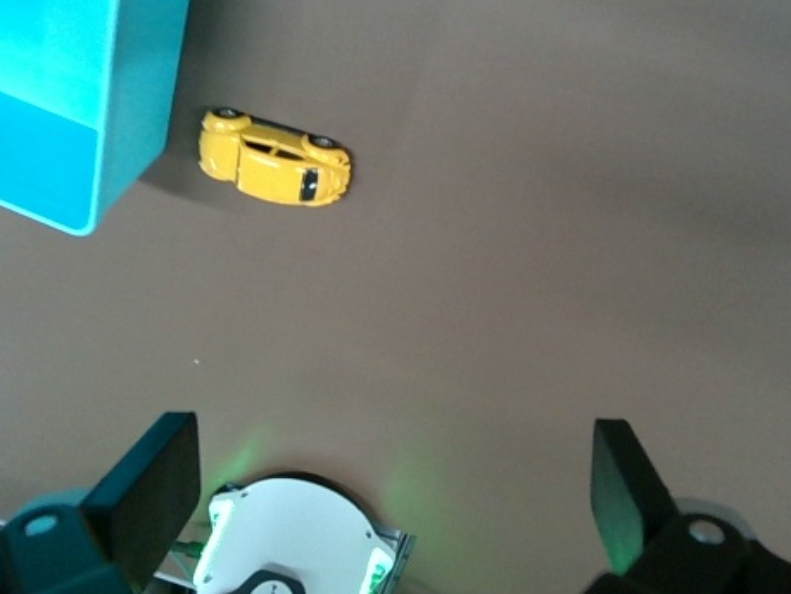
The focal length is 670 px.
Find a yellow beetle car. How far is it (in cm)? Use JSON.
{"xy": [273, 159], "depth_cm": 43.6}
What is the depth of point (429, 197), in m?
0.466
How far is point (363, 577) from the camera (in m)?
0.621
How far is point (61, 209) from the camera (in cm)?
39.9
